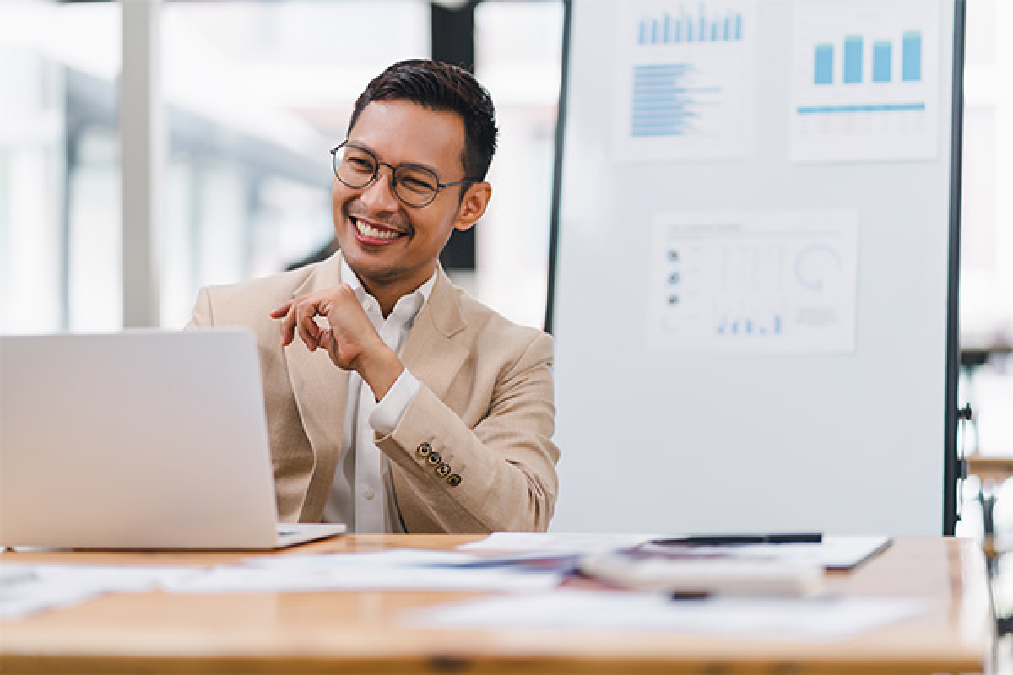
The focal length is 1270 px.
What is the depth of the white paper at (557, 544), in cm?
142.9
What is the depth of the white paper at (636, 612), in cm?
95.7
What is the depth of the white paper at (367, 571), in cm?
119.1
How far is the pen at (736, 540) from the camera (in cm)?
137.3
